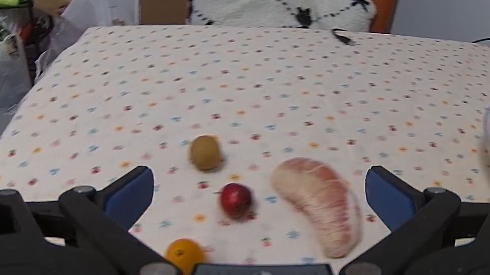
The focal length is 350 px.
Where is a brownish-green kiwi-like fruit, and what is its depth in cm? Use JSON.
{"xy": [206, 152], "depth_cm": 26.2}
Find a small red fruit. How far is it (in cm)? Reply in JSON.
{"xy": [237, 199], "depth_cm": 22.4}
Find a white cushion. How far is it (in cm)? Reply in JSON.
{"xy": [279, 4], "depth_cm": 83.7}
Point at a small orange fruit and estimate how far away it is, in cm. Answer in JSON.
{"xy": [184, 254], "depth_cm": 18.1}
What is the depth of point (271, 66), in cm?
42.5
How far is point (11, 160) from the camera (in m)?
0.24
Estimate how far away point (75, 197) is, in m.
0.09
